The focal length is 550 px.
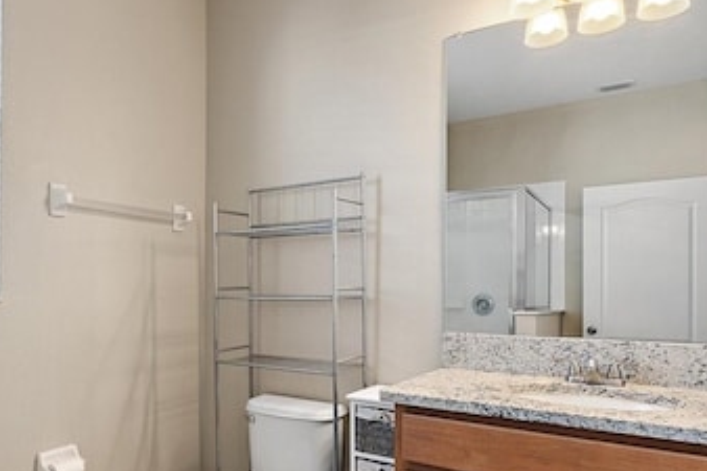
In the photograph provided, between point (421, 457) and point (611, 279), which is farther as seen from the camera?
point (611, 279)

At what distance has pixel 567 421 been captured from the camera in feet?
4.22

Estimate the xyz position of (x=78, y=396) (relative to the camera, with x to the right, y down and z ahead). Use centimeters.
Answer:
(-107, 63, 196)

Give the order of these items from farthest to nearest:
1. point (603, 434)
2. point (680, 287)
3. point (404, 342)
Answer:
point (404, 342) > point (680, 287) > point (603, 434)

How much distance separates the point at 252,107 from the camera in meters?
2.58

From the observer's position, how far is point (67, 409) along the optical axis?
6.28ft

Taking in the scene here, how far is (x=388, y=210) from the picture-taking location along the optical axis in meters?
2.20

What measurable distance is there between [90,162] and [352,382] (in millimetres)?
1373

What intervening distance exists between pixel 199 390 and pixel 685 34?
2.30 meters

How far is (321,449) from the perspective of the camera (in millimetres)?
2022

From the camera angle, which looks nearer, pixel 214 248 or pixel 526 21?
pixel 526 21

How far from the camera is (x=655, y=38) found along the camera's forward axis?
1882mm

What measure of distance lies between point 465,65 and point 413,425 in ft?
4.26

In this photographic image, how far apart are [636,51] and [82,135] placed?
1.94 metres

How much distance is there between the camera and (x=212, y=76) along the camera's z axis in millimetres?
2730

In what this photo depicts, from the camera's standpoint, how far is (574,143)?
6.42 feet

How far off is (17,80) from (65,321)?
88 cm

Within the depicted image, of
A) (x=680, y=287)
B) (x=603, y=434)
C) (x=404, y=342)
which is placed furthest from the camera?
(x=404, y=342)

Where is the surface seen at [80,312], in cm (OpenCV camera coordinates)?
(-107, 30, 200)

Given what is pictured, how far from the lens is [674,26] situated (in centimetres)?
186

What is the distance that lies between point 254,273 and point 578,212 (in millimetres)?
1343

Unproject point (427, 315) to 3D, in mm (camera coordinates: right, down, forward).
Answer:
(264, 309, 2092)

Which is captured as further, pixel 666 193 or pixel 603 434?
pixel 666 193
